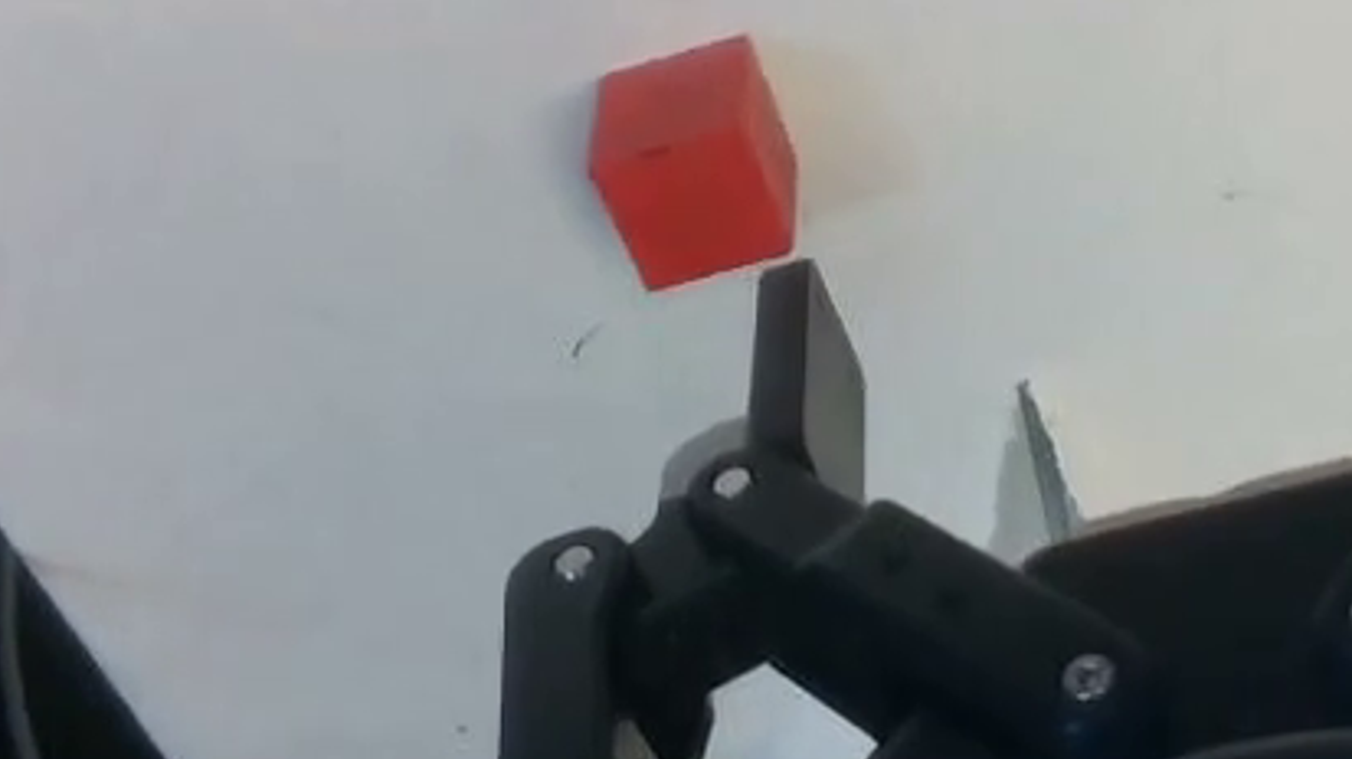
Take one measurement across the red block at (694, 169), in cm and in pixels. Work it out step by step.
Actual span ≈ 6.9 cm
Endpoints: (661, 56), (724, 272)
Span in the image = sqrt((724 - 661)^2 + (272 - 56)^2) = 225 px
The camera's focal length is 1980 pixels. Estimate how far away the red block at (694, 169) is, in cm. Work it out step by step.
Distance = focal length * actual span / span in the image = 1980 * 6.9 / 225 = 60.7 cm
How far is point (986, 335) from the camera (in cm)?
69.3
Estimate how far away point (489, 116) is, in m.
0.626
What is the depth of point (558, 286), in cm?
67.2
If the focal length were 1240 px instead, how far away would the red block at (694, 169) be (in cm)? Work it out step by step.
Distance = focal length * actual span / span in the image = 1240 * 6.9 / 225 = 38.0 cm
